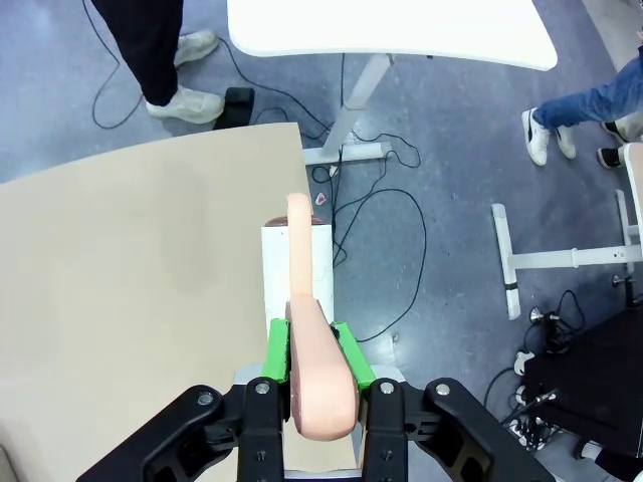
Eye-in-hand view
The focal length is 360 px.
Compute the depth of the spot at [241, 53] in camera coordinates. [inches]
Depth: 53.8 in.
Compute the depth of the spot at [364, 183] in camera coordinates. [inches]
Depth: 55.6 in.
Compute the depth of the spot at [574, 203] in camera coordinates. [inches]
Depth: 63.9 in.
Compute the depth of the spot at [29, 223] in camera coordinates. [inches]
Depth: 14.2 in.
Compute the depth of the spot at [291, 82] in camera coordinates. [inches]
Depth: 54.8 in.
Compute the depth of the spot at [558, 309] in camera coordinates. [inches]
Depth: 60.7 in.
